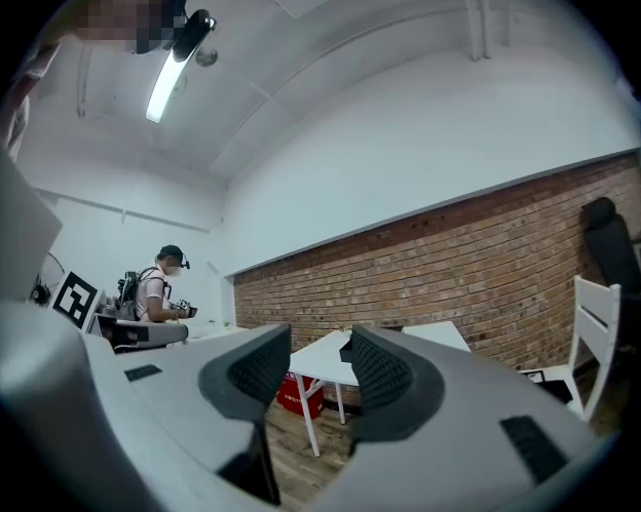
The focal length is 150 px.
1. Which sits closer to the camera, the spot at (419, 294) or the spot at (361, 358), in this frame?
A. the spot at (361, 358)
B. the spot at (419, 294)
A
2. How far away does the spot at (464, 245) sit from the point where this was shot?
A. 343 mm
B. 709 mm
B
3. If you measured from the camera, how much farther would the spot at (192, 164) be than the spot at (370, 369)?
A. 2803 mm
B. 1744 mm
B
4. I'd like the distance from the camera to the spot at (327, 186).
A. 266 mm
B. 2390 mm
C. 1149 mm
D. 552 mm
C
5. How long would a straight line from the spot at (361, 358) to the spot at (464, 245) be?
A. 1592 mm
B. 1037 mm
B
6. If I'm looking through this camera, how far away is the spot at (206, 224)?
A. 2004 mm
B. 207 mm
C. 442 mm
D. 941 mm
A
